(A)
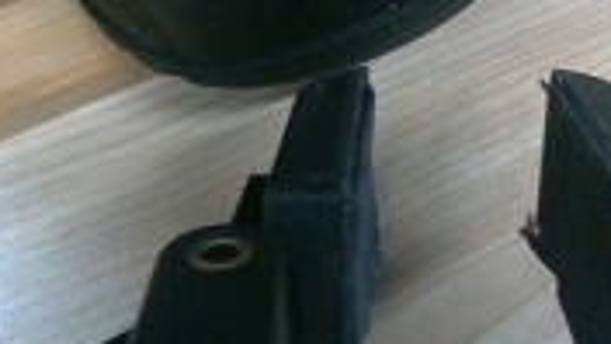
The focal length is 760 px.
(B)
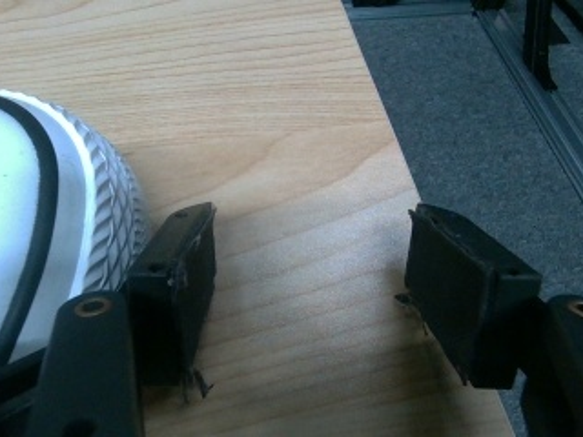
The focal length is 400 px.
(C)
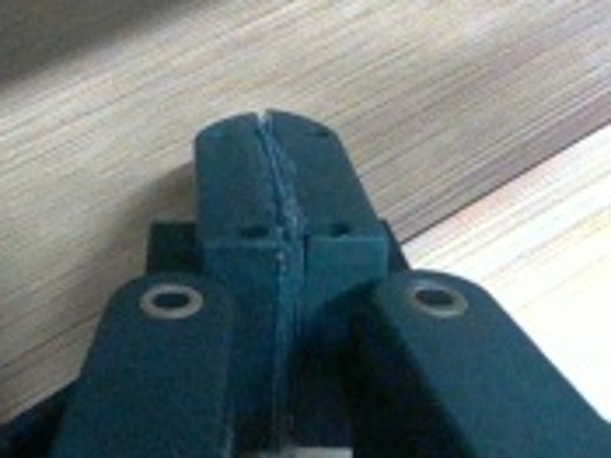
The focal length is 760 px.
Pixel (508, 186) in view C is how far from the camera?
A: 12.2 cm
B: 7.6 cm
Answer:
A
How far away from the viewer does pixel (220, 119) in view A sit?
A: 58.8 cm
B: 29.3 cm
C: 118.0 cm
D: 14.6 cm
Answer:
D
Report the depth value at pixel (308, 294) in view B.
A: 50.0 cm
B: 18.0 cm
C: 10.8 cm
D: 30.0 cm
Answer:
C
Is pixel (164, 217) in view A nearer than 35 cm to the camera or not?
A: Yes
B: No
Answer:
A
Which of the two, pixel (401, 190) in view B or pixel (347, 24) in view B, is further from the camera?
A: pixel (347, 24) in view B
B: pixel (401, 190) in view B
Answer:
A
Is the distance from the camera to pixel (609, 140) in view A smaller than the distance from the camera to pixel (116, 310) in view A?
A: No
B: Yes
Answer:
B
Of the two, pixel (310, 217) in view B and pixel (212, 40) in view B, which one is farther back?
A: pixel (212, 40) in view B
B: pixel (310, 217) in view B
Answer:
A
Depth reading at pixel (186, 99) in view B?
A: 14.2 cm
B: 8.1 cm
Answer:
A
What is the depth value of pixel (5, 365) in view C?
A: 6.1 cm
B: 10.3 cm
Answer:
B
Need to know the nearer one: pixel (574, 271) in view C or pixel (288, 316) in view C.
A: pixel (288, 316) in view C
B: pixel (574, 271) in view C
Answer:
A
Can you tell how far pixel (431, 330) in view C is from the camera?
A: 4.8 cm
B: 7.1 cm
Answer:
B
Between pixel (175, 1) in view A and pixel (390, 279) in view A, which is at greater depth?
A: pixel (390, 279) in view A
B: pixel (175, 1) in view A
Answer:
A
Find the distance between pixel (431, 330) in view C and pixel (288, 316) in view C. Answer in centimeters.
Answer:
1.5 cm.
